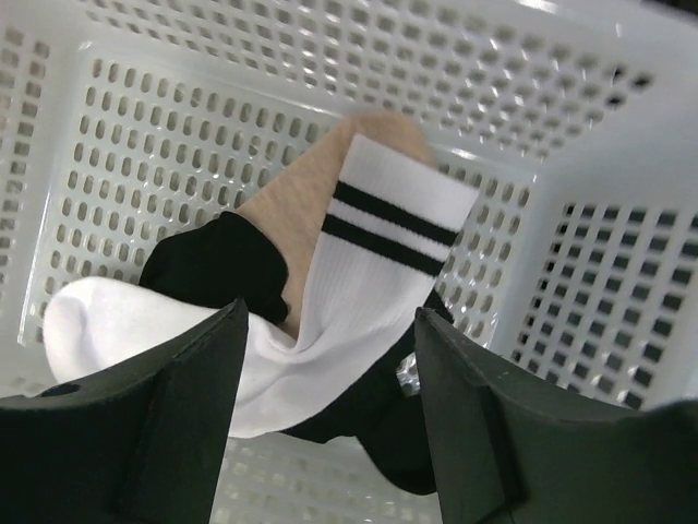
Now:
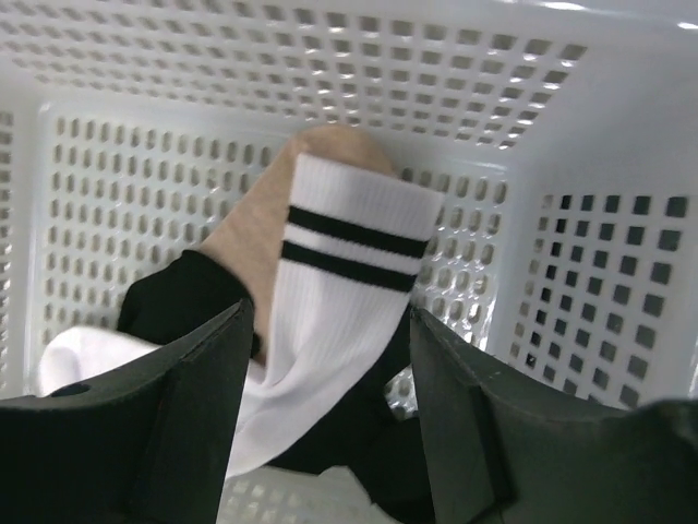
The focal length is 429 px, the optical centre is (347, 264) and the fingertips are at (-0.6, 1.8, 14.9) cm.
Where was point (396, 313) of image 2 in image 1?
[422, 296]
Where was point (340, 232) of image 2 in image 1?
[383, 213]
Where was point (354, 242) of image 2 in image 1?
[396, 224]
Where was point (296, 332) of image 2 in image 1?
[327, 302]
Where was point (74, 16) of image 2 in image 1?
out of view
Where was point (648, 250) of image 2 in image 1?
[670, 258]
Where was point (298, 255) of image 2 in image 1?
[338, 231]
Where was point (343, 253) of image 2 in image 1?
[384, 233]
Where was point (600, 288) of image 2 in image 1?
[618, 288]
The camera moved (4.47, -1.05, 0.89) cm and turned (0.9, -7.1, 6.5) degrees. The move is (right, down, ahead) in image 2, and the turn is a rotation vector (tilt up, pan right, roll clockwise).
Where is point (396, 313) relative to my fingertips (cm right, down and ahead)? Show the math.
Match in image 1: (422, 296)
Lens distortion: small
Corrected for the turn = (422, 296) rotated by (-0.9, 7.1, -6.5) degrees = (482, 292)
Disparity in x = 482 - 396 = 86 px
Pixels from centre = 482 - 347 = 135 px
Depth = (focal length * move right - pixels from centre * move ahead) / disparity = (429 * 4.47 - 135 * 0.89) / 86 = (1917.63 - 120.15) / 86 = 1797.48 / 86 = 20.9 cm
Right of the camera = (x - centre x) * depth / focal length = (396 - 347) * 20.9 / 429 = 2.4 cm
Down from the camera = (y - centre y) * depth / focal length = (313 - 264) * 20.9 / 429 = 2.4 cm
From the fingertips = (right, down, depth) - fingertips = (2.4, 2.4, 20.9) - (-0.6, 1.8, 14.9) = (3.0, 0.6, 6.0) cm
Between the fingers? no
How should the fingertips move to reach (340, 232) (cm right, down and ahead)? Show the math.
Match in image 1: (383, 213)
Lens distortion: small
Corrected for the turn = (383, 213) rotated by (-0.9, 7.1, -6.5) degrees = (431, 212)
Disparity in x = 431 - 340 = 91 px
Pixels from centre = 431 - 347 = 84 px
Depth = (focal length * move right - pixels from centre * move ahead) / disparity = (429 * 4.47 - 84 * 0.89) / 91 = (1917.63 - 74.76) / 91 = 1842.87 / 91 = 20.3 cm
Right of the camera = (x - centre x) * depth / focal length = (340 - 347) * 20.3 / 429 = -0.3 cm
Down from the camera = (y - centre y) * depth / focal length = (232 - 264) * 20.3 / 429 = -1.5 cm
From the fingertips = (right, down, depth) - fingertips = (-0.3, -1.5, 20.3) - (-0.6, 1.8, 14.9) = (0.3, -3.3, 5.4) cm
Between the fingers? no
